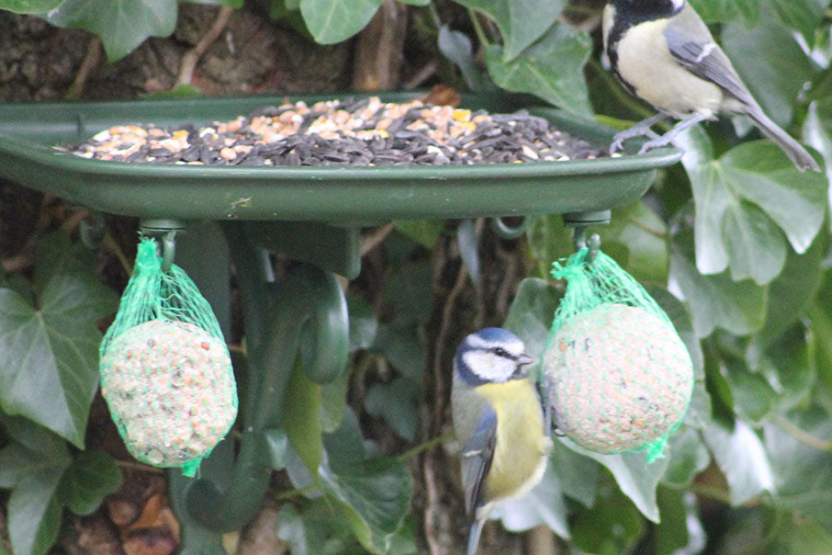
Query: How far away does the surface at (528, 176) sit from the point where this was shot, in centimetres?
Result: 80.8 cm.
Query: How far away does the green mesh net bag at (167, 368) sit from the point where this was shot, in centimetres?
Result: 82.0 cm.
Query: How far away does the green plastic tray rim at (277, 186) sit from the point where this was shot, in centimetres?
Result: 80.0 cm.
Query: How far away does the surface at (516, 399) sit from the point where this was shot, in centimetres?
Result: 95.3 cm.
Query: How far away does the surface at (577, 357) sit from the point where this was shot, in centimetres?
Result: 87.6 cm.
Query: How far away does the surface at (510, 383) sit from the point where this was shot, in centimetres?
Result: 95.2 cm.
